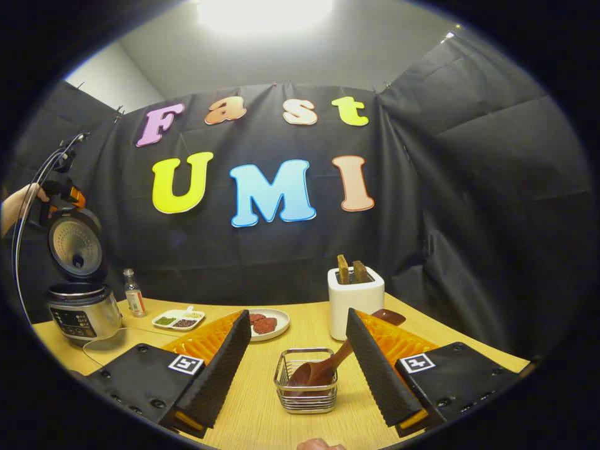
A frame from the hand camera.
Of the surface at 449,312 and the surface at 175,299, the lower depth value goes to the surface at 449,312.
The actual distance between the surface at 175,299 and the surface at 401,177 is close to 124.8 centimeters.
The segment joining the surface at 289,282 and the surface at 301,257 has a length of 13.1 centimeters.
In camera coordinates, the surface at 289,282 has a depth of 77.7 centimeters.
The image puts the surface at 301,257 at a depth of 79.7 centimeters.
